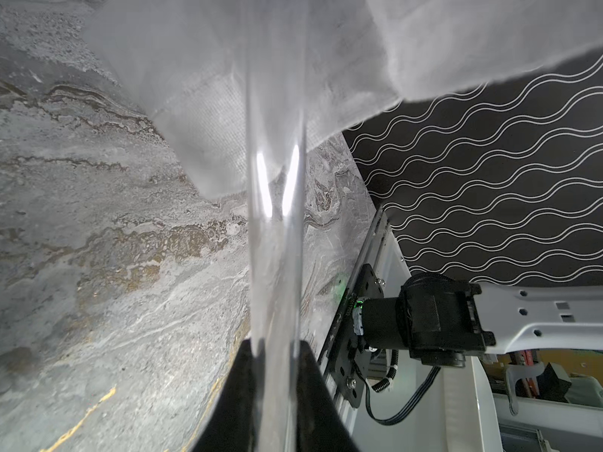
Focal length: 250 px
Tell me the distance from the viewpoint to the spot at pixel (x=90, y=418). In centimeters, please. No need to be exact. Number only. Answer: 13
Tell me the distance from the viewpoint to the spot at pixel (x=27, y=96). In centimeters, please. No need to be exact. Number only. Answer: 13
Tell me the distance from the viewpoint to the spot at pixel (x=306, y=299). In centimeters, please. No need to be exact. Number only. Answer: 31
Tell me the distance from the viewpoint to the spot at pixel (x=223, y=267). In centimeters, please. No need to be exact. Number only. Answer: 22
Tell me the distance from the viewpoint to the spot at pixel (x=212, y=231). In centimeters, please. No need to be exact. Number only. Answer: 22
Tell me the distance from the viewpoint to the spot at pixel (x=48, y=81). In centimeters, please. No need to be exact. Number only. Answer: 14
